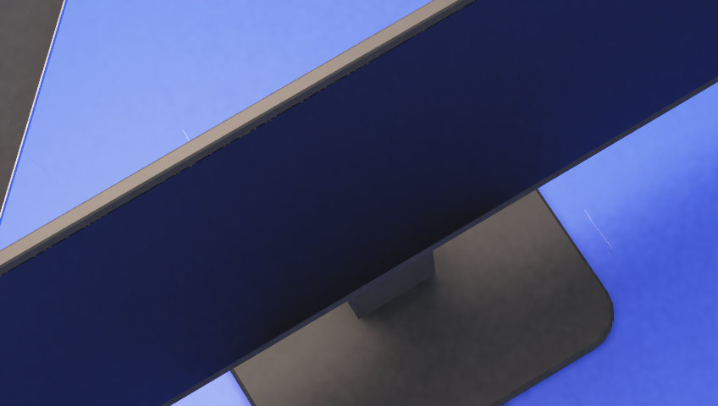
1. The spot at (248, 392) and the spot at (56, 194): distance? Report lengths in feet.
About 0.6 feet apart.
2. The spot at (209, 323) and the spot at (204, 0): distance? Report lengths in feet.
About 1.1 feet apart.
3. The spot at (256, 200) and the spot at (334, 363): distance? Report lengths in feet.
About 1.0 feet apart.
4. How far away from the viewer does the spot at (256, 200) sit? Report lengths in feet.
I'd say 4.8 feet.
5. Please report the distance between the lens and the spot at (204, 0). Report lengths in feet.
That's 6.1 feet.
